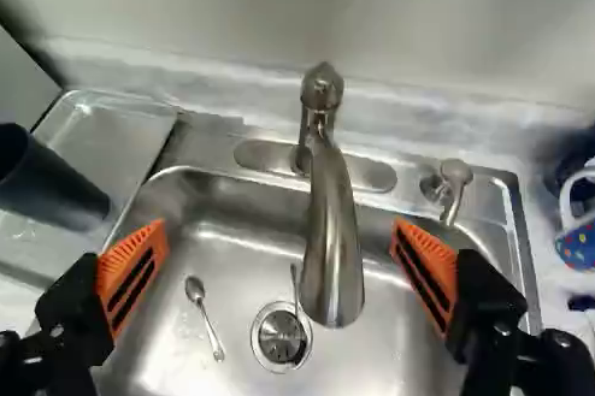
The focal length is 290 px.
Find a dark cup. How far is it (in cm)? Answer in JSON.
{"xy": [28, 177], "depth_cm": 30.4}
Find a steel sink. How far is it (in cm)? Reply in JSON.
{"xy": [206, 256], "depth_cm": 60.4}
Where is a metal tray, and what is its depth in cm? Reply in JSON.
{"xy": [110, 118], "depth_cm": 54.0}
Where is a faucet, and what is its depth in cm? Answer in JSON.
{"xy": [330, 232], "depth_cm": 21.6}
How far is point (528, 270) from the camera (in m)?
0.377
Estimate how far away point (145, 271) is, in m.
0.156
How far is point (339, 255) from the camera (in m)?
0.211
